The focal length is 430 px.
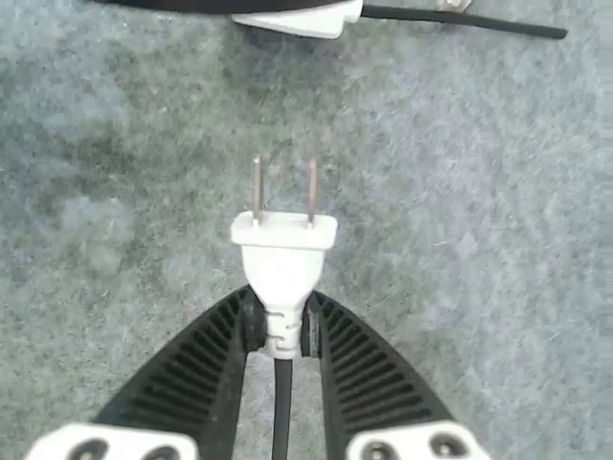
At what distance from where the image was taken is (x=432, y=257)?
228 millimetres

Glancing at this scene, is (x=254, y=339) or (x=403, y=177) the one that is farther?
(x=403, y=177)

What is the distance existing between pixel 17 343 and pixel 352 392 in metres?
0.156

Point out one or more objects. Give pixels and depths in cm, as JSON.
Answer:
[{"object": "plug", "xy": [284, 251], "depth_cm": 10.9}]

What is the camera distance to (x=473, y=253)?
0.235 m

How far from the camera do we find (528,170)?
0.245m

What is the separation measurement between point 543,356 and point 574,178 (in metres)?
0.105

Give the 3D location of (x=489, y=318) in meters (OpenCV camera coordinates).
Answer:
(0.096, 0.049, 0.240)

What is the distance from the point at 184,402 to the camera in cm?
8.2

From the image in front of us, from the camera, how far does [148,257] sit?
0.616 feet

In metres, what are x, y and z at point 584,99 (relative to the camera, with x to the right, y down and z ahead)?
(0.158, -0.078, 0.255)

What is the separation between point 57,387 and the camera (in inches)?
7.05

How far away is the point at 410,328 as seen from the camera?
226 mm

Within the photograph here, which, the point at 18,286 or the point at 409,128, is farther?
the point at 409,128

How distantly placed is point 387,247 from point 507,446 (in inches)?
5.39

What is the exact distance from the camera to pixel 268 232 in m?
0.106

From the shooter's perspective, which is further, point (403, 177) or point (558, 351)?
point (558, 351)

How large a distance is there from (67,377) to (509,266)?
0.224 m
